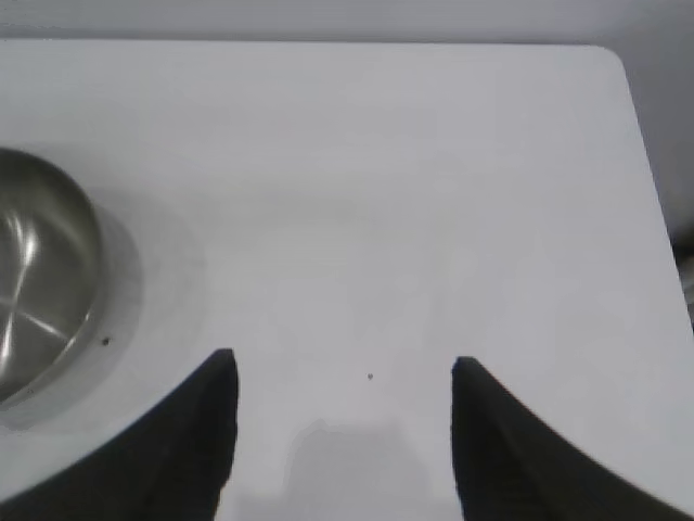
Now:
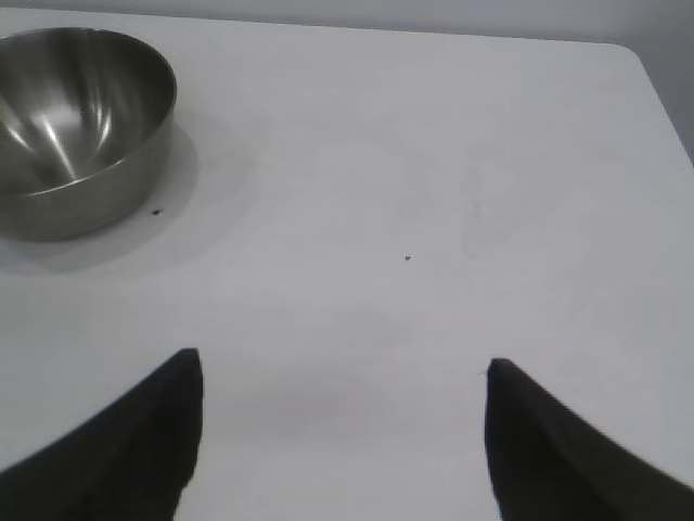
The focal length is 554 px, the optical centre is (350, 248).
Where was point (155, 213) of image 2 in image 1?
[105, 342]
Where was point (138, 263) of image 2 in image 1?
[100, 410]
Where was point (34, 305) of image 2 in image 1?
out of view
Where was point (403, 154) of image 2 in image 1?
[354, 231]
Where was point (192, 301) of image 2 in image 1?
hidden
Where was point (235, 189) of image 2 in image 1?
[184, 299]
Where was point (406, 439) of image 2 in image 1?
out of view
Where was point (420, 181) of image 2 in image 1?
[372, 269]
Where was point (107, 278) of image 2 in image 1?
[74, 432]
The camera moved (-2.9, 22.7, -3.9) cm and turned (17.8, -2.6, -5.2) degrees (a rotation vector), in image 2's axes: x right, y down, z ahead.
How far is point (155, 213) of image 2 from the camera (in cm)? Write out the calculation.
Same point in image 1: (105, 342)
Lens distortion: small
Corrected for the turn = (105, 342) rotated by (-17.8, 2.6, 5.2) degrees = (95, 506)
Disparity in y = 506 - 213 = 293 px
Pixels from centre = 506 - 248 = 258 px
Depth = (focal length · move down - pixels from centre · move ahead) / disparity = (554 · 22.7 - 258 · (-3.9)) / 293 = (12575.8 - (-1006.2)) / 293 = 13582 / 293 = 46.4 cm
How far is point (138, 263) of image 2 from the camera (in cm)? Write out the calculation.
Same point in image 1: (100, 410)
Lens distortion: small
Corrected for the turn = (100, 410) rotated by (-17.8, 2.6, 5.2) degrees = (72, 589)
Disparity in y = 589 - 263 = 326 px
Pixels from centre = 589 - 248 = 341 px
Depth = (focal length · move down - pixels from centre · move ahead) / disparity = (554 · 22.7 - 341 · (-3.9)) / 326 = (12575.8 - (-1329.9)) / 326 = 13905.7 / 326 = 42.7 cm
